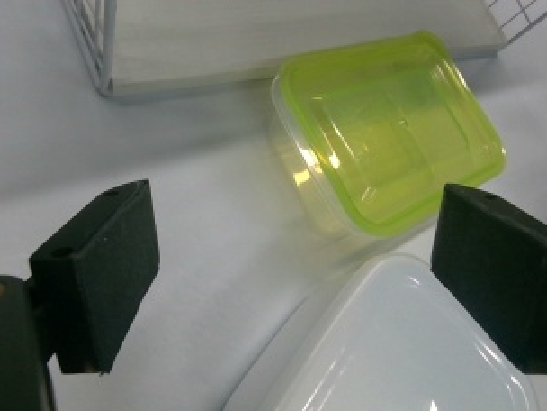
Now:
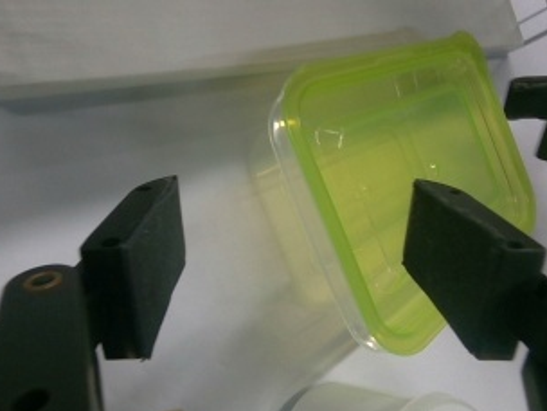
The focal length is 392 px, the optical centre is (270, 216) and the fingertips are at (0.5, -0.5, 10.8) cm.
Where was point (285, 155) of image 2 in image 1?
[290, 125]
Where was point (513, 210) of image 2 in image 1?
[486, 156]
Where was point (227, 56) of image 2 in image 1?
[247, 63]
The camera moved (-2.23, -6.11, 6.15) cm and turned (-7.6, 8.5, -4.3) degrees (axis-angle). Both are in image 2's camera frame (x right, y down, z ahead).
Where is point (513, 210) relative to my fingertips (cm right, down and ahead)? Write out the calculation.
In image 1: (486, 156)
Lens distortion: small
Corrected for the turn = (486, 156) rotated by (7.6, -8.5, 4.3) degrees = (425, 121)
Parallax in y = 121 − 210 = -89 px
Pixels from centre = 121 − 216 = -95 px
Depth = (focal length × move down − pixels from centre × move ahead) / parallax = (392 × (-6.11) − (-95) × 6.15) / (-89) = (-2395.12 − (-584.25)) / (-89) = -1810.87 / (-89) = 20.3 cm
Right of the camera ≈ 12.7 cm
Down from the camera ≈ -0.4 cm
Offset = (right, down, depth) − fingertips = (12.7, -0.4, 20.3) − (0.5, -0.5, 10.8) = (12.2, 0.1, 9.5) cm
Between the fingers? no
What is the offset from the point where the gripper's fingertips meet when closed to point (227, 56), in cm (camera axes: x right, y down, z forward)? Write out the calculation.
In image 1: (247, 63)
Lens distortion: small
Corrected for the turn = (247, 63) rotated by (7.6, -8.5, 4.3) degrees = (199, -8)
Parallax in y = -8 − 56 = -64 px
Pixels from centre = -8 − 216 = -224 px
Depth = (focal length × move down − pixels from centre × move ahead) / parallax = (392 × (-6.11) − (-224) × 6.15) / (-64) = (-2395.12 − (-1377.6)) / (-64) = -1017.52 / (-64) = 15.9 cm
Right of the camera = (x − centre x) × depth / focal length = (227 − 270) × 15.9 / 392 = -1.7 cm
Down from the camera = (y − centre y) × depth / focal length = (56 − 216) × 15.9 / 392 = -6.5 cm
Offset = (right, down, depth) − fingertips = (-1.7, -6.5, 15.9) − (0.5, -0.5, 10.8) = (-2.2, -6.0, 5.1) cm
Between the fingers? no
